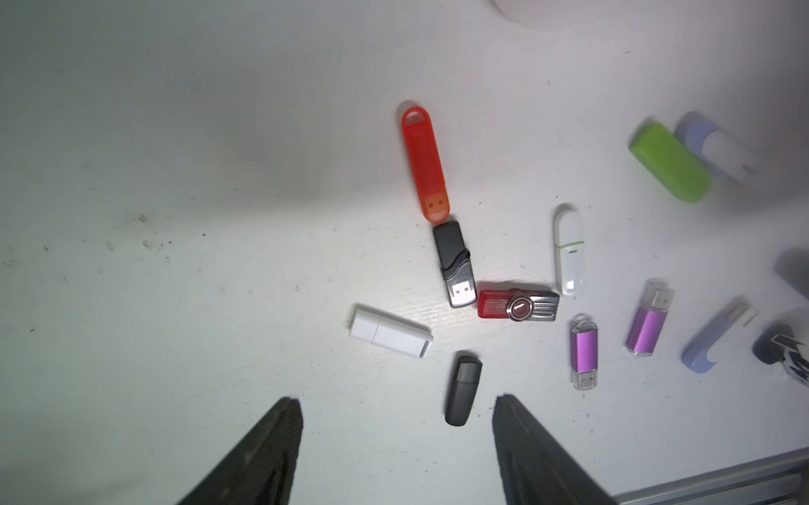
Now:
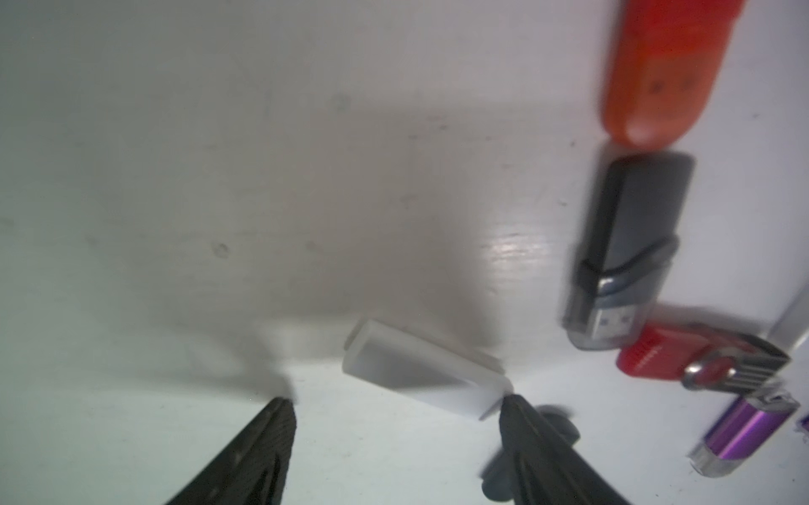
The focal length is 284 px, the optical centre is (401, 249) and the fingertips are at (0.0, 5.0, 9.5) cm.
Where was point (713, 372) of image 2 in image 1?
[521, 309]
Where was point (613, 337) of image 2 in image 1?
[469, 300]
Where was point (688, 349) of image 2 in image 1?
[503, 299]
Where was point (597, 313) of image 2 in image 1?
[451, 288]
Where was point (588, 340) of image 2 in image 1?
[454, 302]
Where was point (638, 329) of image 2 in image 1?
[478, 294]
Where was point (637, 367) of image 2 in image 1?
[484, 313]
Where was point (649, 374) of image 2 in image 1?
[492, 316]
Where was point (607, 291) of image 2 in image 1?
[449, 276]
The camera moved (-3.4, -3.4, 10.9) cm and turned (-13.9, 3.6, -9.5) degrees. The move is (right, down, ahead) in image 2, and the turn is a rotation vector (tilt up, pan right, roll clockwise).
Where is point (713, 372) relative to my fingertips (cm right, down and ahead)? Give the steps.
Match in image 1: (521, 309)
Lens distortion: small
Without the rotation = (521, 309) rotated by (13.9, -3.6, 9.5) degrees = (492, 255)
Parallax in x = 492 - 713 = -221 px
Pixels from centre = 492 - 401 = 91 px
Depth = (focal length * move right - pixels from centre * move ahead) / parallax = (284 * (-3.4) - 91 * 10.9) / (-221) = (-965.6 - 991.9) / (-221) = -1957.5 / (-221) = 8.9 cm
Right of the camera ≈ 9.8 cm
Down from the camera ≈ 3.6 cm
From the fingertips = (right, down, depth) - fingertips = (9.8, 3.6, 8.9) - (0.0, 5.0, 9.5) = (9.8, -1.4, -0.6) cm
If I closed now, would that point be between the fingertips? no
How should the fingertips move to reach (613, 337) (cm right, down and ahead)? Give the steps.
Match in image 1: (469, 300)
Lens distortion: small
Without the rotation = (469, 300) rotated by (13.9, -3.6, 9.5) degrees = (446, 239)
Parallax in x = 446 - 613 = -167 px
Pixels from centre = 446 - 401 = 45 px
Depth = (focal length * move right - pixels from centre * move ahead) / parallax = (284 * (-3.4) - 45 * 10.9) / (-167) = (-965.6 - 490.5) / (-167) = -1456.1 / (-167) = 8.7 cm
Right of the camera ≈ 6.5 cm
Down from the camera ≈ 2.5 cm
From the fingertips = (right, down, depth) - fingertips = (6.5, 2.5, 8.7) - (0.0, 5.0, 9.5) = (6.5, -2.5, -0.8) cm
If I closed now, would that point be between the fingertips? no
